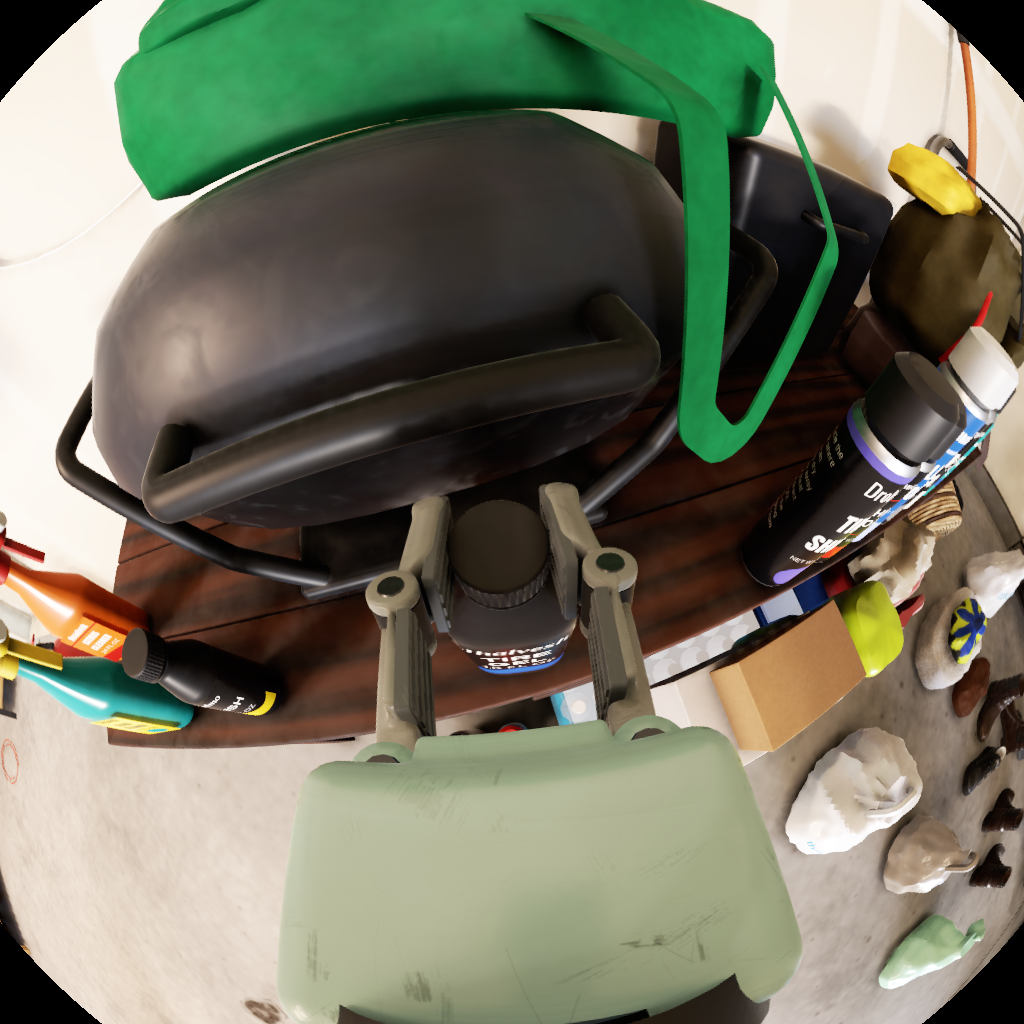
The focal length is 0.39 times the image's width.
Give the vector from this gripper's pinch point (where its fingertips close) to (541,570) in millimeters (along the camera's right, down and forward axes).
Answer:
(14, 8, -14)

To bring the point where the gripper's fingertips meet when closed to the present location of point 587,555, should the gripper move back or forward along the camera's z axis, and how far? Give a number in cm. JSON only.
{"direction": "back", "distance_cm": 3.0}

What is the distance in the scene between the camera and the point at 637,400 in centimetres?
27.1

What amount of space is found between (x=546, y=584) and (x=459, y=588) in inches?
1.36

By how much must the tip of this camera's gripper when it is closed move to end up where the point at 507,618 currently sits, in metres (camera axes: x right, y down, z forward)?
(0.003, 0.033, 0.020)

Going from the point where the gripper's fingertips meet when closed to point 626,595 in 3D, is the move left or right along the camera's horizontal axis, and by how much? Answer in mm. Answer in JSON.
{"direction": "right", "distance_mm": 35}

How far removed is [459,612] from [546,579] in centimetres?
4.2

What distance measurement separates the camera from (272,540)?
377mm

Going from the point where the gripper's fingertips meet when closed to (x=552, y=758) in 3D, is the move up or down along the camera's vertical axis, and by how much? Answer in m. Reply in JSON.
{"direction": "down", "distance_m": 0.026}

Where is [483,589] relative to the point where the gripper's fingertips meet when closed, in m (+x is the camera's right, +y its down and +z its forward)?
(-0.004, 0.014, -0.017)

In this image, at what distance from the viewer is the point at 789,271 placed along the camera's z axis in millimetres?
341

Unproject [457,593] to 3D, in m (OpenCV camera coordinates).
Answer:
(-0.022, 0.033, 0.156)

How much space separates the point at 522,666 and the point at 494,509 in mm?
147

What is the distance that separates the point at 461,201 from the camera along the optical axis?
131 mm

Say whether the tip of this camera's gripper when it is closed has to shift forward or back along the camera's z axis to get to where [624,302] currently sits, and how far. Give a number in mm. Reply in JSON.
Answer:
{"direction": "forward", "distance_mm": 22}

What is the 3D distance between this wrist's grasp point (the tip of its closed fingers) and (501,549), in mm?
10

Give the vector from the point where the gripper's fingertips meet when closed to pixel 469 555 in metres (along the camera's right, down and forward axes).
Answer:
(-0.009, 0.004, -0.011)

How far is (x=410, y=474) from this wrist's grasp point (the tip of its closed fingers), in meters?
0.109

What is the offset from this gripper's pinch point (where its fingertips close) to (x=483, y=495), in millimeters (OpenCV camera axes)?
(-22, -25, 232)

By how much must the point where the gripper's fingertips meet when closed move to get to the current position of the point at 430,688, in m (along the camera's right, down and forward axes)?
(-0.017, 0.036, -0.041)
